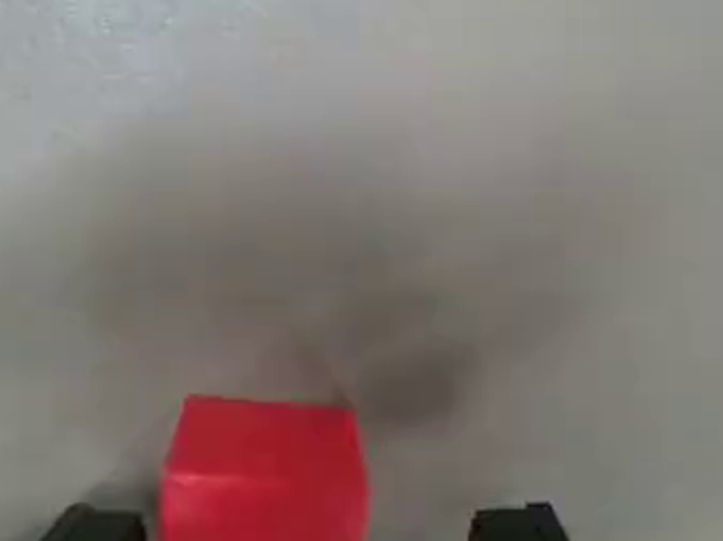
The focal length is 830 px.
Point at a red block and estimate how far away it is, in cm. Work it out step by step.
Pixel: (266, 486)
Edge pixels: (161, 523), (361, 538)
Size in the image = sqrt((361 - 161)**2 + (538 - 523)**2) = 201 px
True size ~ 3.3 cm
Distance = focal length * true size / size in the image = 830 * 3.3 / 201 = 13.6 cm
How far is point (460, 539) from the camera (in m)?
0.182
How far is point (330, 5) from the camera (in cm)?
15.6
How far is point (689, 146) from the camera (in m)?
0.169
